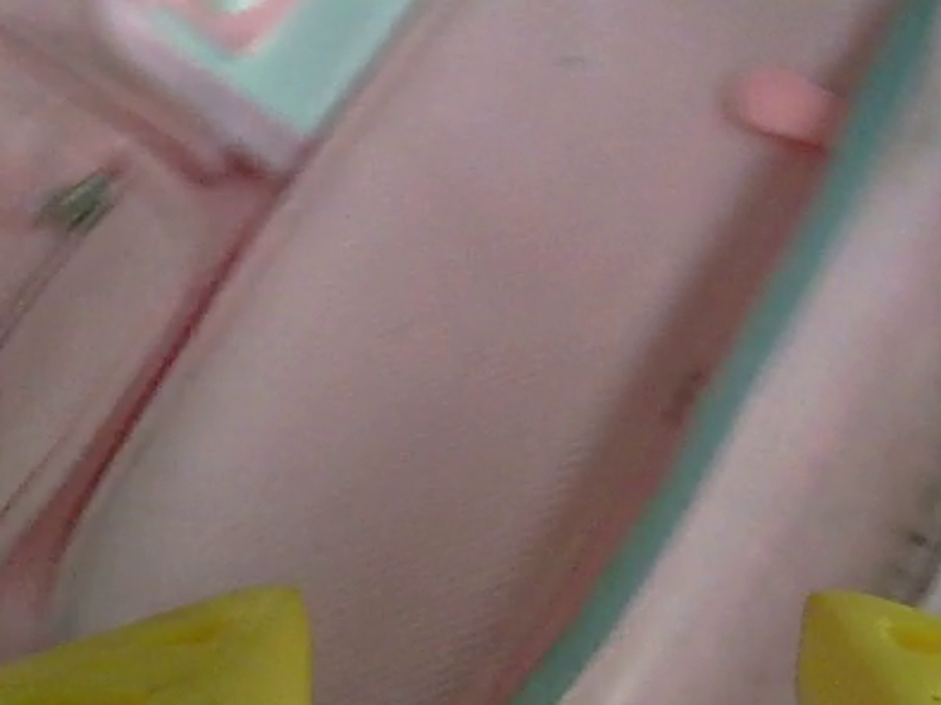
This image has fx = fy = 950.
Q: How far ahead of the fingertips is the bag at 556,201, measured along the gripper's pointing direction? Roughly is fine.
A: The approach-axis offset between the TCP and the bag at 556,201 is 11cm.
